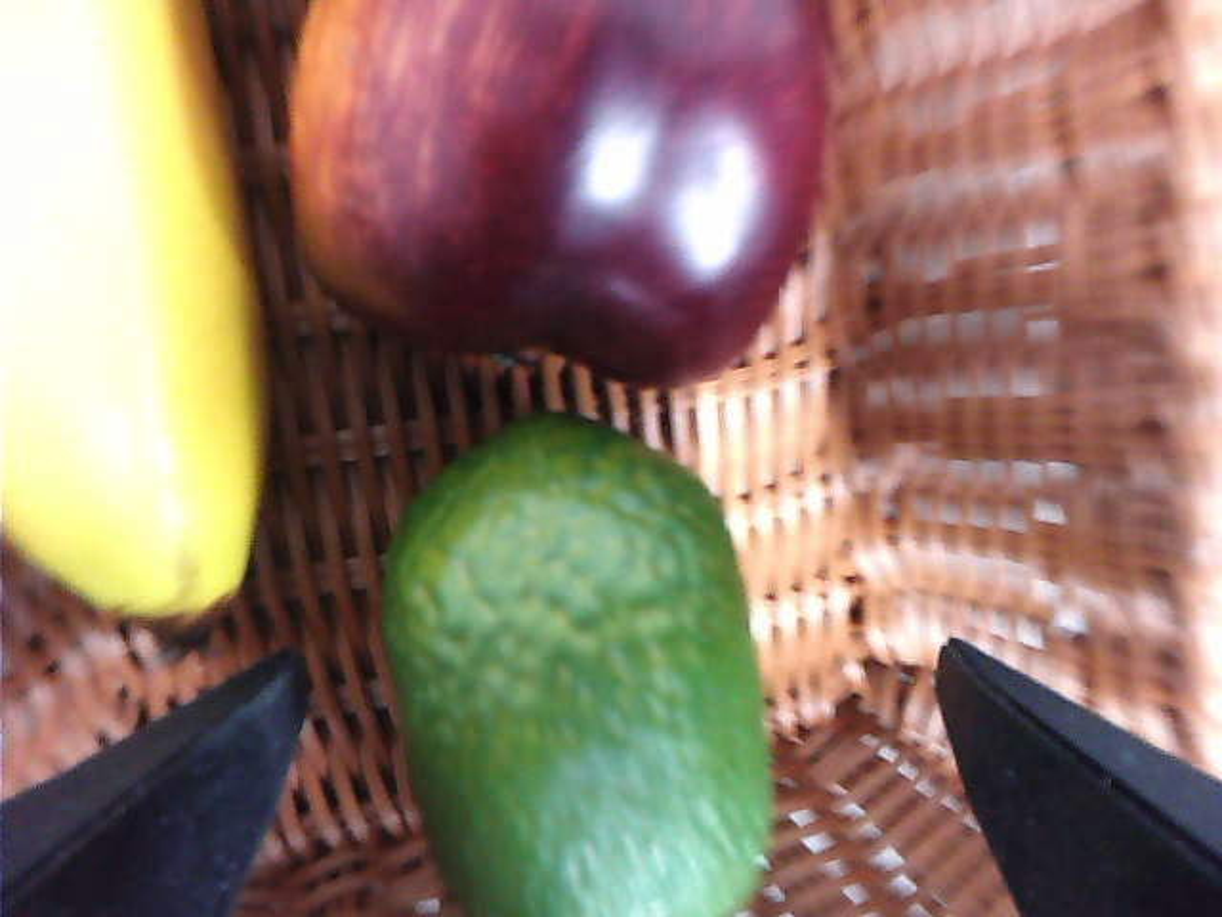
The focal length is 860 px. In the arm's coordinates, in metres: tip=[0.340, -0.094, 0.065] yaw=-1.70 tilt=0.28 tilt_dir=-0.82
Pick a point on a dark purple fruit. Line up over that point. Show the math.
Dark purple fruit: at (571, 172)
Where the gripper would land: (632, 668)
Offset right in the image ≈ -0.010 m
Offset up in the image ≈ 0.064 m
Image right, in the arm's axes = (cos(yaw), sin(yaw)) = (cos(-1.70), sin(-1.70)) = (-0.129, -0.992)
Image up, in the arm's axes = (-sin(yaw), cos(yaw)) = (0.992, -0.129)
Move = offset right · image right + offset up · image up = -0.010 · (-0.129, -0.992) + 0.064 · (0.992, -0.129) = (0.065, 0.002) m
Target = tip + move = (0.340, -0.094) + (0.065, 0.002) = (0.405, -0.092) m
Distance to move = √(0.065² + 0.002²) = 0.065 m
Lined up already (within 0.02 m)? 0.065 ≥ 0.02, so no
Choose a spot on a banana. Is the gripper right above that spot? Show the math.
Banana: at (115, 304)
Where the gripper would land: (632, 668)
Offset right in the image ≈ -0.061 m
Offset up in the image ≈ 0.052 m
Image right, in the arm's axes = (cos(yaw), sin(yaw)) = (cos(-1.70), sin(-1.70)) = (-0.129, -0.992)
Image up, in the arm's axes = (-sin(yaw), cos(yaw)) = (0.992, -0.129)
Move = offset right · image right + offset up · image up = -0.061 · (-0.129, -0.992) + 0.052 · (0.992, -0.129) = (0.059, 0.054) m
Target = tip + move = (0.340, -0.094) + (0.059, 0.054) = (0.399, -0.040) m
Distance to move = √(0.059² + 0.054²) = 0.080 m
Lined up (within 0.02 m)? 0.080 ≥ 0.02, so no
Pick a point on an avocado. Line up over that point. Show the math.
Avocado: at (571, 669)
Where the gripper would land: (632, 668)
Offset right in the image ≈ -0.011 m
Offset up in the image ≈ 0.010 m
Image right, in the arm's axes = (cos(yaw), sin(yaw)) = (cos(-1.70), sin(-1.70)) = (-0.129, -0.992)
Image up, in the arm's axes = (-sin(yaw), cos(yaw)) = (0.992, -0.129)
Move = offset right · image right + offset up · image up = -0.011 · (-0.129, -0.992) + 0.010 · (0.992, -0.129) = (0.011, 0.010) m
Target = tip + move = (0.340, -0.094) + (0.011, 0.010) = (0.351, -0.084) m
Distance to move = √(0.011² + 0.010²) = 0.015 m
Lined up already (within 0.02 m)? 0.015 < 0.02, so yes
